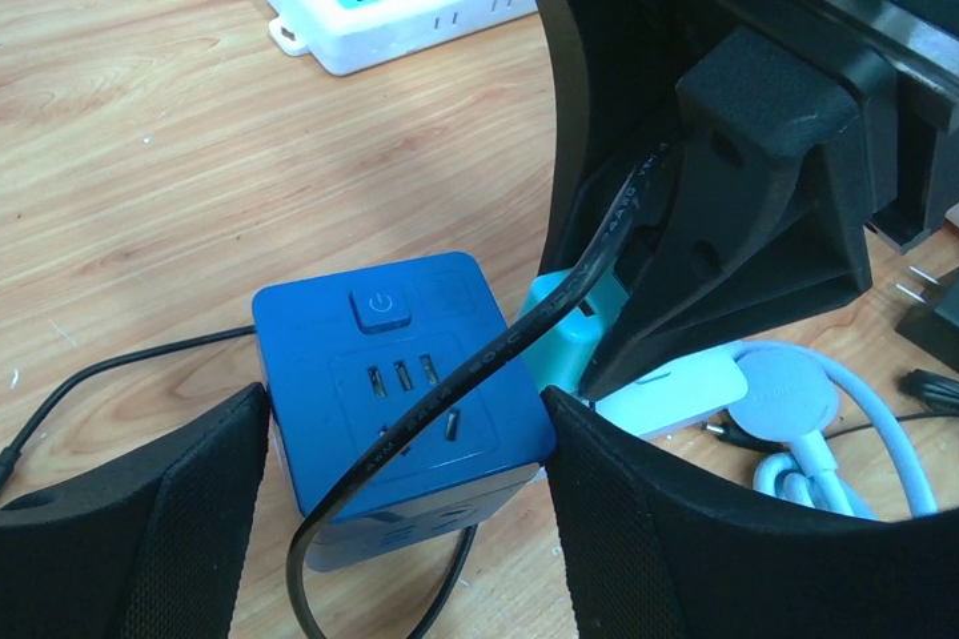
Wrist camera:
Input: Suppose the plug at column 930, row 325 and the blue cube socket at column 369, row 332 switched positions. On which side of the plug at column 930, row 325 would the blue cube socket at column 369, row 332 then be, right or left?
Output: right
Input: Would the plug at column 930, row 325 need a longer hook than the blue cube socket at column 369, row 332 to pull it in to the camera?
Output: yes
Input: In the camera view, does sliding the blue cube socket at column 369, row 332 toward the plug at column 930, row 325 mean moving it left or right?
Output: right
